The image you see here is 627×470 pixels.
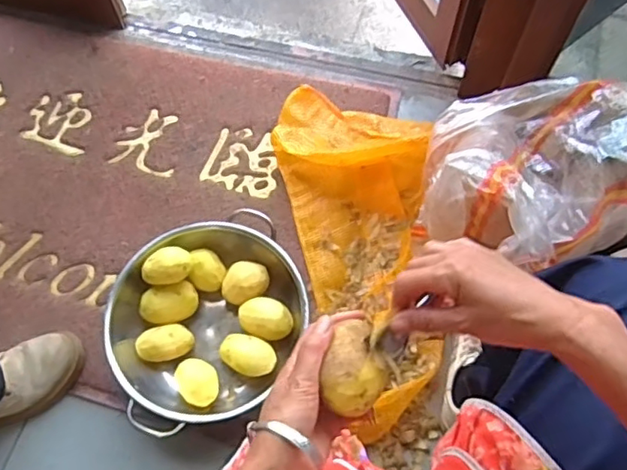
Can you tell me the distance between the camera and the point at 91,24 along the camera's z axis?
119.5cm

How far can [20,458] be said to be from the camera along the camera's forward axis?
872mm

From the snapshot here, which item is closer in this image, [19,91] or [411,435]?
[411,435]

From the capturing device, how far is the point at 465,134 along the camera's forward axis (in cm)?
86.0

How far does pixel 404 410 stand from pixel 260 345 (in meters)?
0.240

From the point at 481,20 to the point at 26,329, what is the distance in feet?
3.003

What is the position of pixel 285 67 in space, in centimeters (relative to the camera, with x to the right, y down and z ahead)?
(-5.6, -33.8, 117.9)

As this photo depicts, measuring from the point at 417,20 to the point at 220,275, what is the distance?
0.620m

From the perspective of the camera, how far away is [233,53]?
119.4cm

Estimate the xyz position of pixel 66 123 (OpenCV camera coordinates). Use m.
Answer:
(-0.484, -0.218, 1.125)

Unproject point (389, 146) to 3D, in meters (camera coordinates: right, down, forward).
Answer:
(0.129, -0.152, 1.004)

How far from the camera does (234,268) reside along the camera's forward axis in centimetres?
94.5

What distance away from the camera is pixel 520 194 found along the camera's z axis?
2.411 ft

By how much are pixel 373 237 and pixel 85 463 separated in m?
0.586

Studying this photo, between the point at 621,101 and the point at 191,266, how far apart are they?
0.659 m

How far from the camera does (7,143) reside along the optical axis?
1.104 meters

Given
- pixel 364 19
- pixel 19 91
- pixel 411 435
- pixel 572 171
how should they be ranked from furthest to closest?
pixel 364 19 → pixel 19 91 → pixel 411 435 → pixel 572 171

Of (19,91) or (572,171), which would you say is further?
(19,91)

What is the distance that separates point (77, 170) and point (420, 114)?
25.81 inches

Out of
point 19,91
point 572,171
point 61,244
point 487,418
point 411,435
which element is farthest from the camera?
point 19,91

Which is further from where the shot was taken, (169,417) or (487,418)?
(169,417)

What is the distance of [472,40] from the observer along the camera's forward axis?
1024 mm

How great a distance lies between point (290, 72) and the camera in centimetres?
117.1
